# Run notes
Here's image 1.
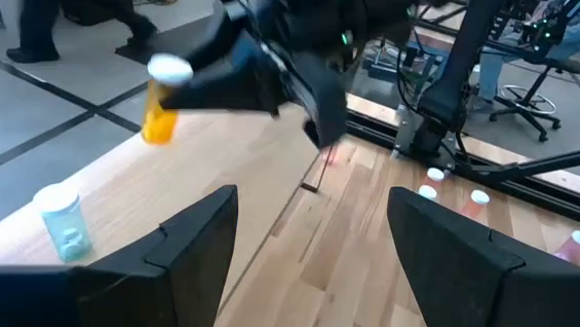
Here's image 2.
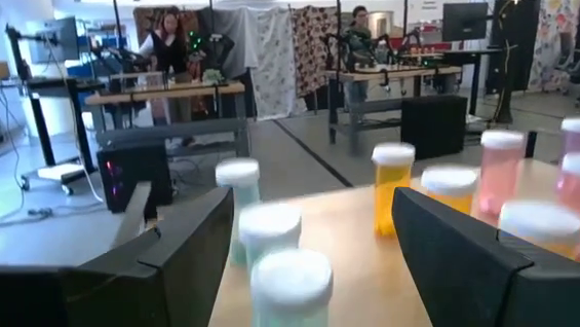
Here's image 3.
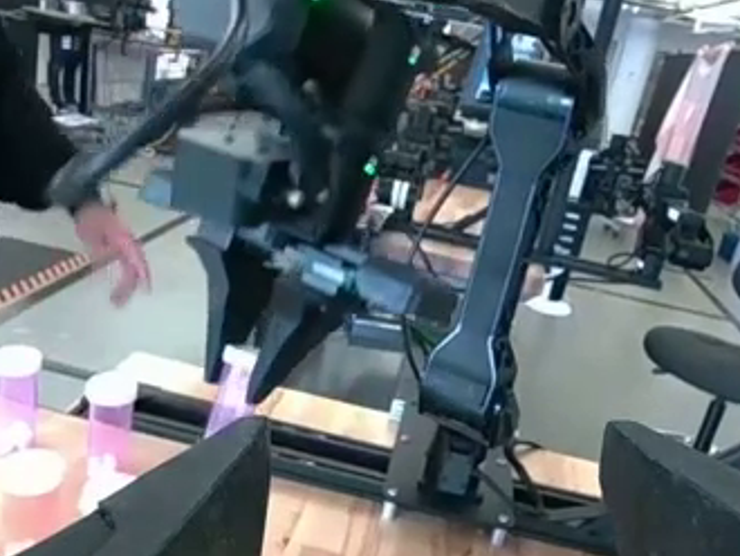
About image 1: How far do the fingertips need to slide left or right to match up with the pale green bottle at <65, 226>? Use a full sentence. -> Taken left-right from the claw, the pale green bottle at <65, 226> is located 17.0 cm to the left.
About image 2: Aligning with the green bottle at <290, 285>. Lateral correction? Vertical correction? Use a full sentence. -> Getting the TCP in line with the green bottle at <290, 285> takes 1.0 cm to the left and 2.1 cm down.
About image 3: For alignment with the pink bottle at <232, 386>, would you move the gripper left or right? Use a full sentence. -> Relative to the end effector, the pink bottle at <232, 386> falls on the left.
